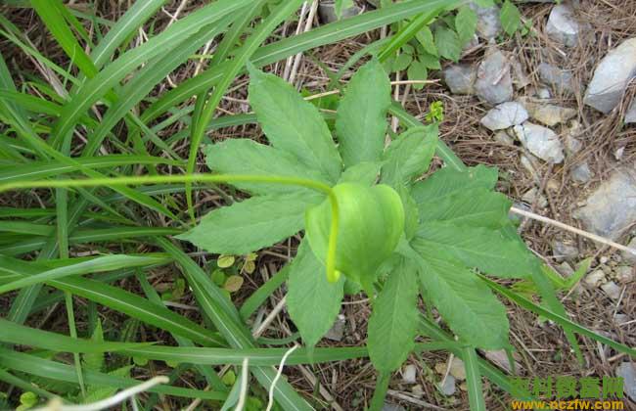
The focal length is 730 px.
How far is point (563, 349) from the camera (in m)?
0.639
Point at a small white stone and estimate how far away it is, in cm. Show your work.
Location: (505, 115)
Edges: (481, 123), (525, 111)
Size in pixels = √((525 - 481)² + (123 - 111)²) = 46 px
Actual size ≈ 4.3 cm
Distance = focal length × actual size / size in pixels = 730 × 4.3 / 46 = 68.2 cm
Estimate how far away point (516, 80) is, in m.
0.698
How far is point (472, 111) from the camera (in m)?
0.693
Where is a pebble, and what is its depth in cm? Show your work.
Location: (494, 79)
Edges: (493, 105), (495, 51)
Size in pixels = √((495 - 493)² + (105 - 51)²) = 54 px
Actual size ≈ 5.1 cm
Distance = focal length × actual size / size in pixels = 730 × 5.1 / 54 = 68.9 cm
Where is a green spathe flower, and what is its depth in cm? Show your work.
Location: (358, 229)
Edges: (328, 274), (389, 187)
Size in pixels = √((389 - 328)² + (274 - 187)²) = 106 px
Actual size ≈ 5.1 cm
Distance = focal length × actual size / size in pixels = 730 × 5.1 / 106 = 35.1 cm
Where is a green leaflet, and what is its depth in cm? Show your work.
Location: (251, 223)
Edges: (177, 237), (322, 198)
Size in pixels = √((322 - 177)² + (237 - 198)²) = 150 px
Actual size ≈ 9.4 cm
Distance = focal length × actual size / size in pixels = 730 × 9.4 / 150 = 45.7 cm
